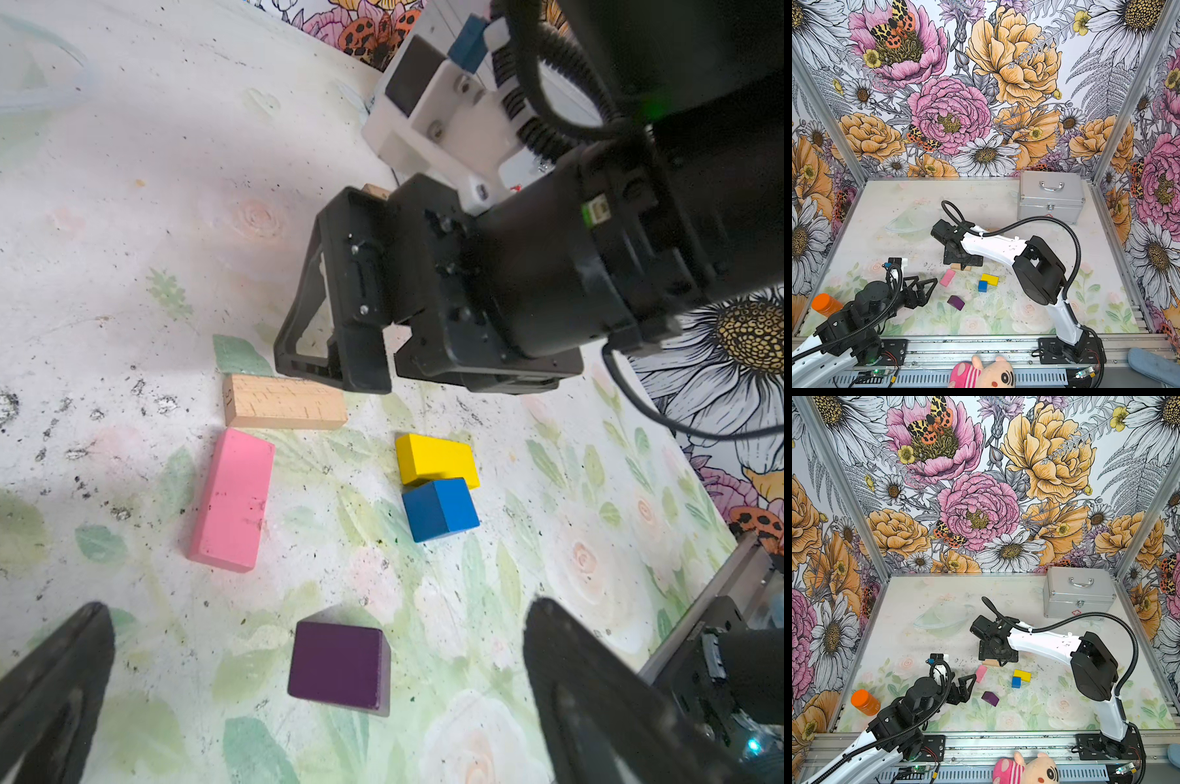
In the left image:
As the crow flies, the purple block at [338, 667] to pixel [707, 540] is 534 mm.
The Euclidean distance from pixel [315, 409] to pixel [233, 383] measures 52 mm.
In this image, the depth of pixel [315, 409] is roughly 260 mm.
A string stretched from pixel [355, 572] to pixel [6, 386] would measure 193 mm.
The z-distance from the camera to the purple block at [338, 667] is 202 mm.
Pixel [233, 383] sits 230 mm from the camera.
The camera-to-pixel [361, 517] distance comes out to 267 mm.
